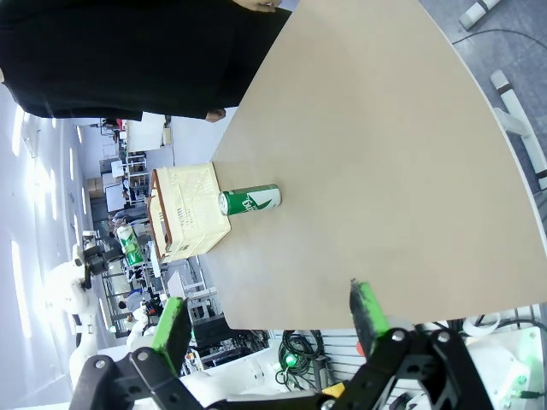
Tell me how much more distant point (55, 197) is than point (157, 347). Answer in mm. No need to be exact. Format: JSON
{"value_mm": 4046}
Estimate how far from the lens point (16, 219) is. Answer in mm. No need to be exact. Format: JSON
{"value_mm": 2753}
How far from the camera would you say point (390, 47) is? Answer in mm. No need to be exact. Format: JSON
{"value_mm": 366}
